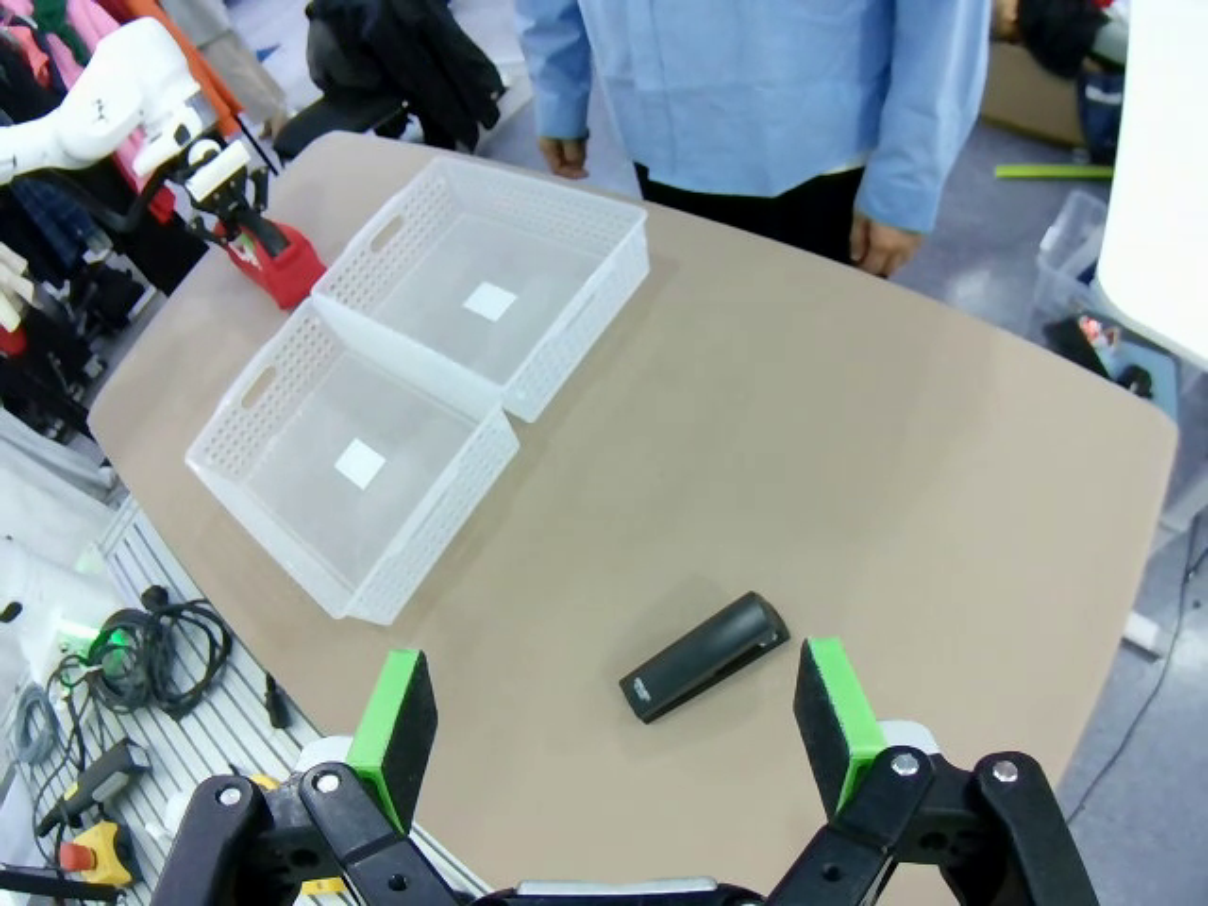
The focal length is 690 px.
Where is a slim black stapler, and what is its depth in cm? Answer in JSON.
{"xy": [704, 655], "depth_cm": 42.5}
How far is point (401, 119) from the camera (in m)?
2.306
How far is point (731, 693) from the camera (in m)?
0.458
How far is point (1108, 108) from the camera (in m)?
1.435
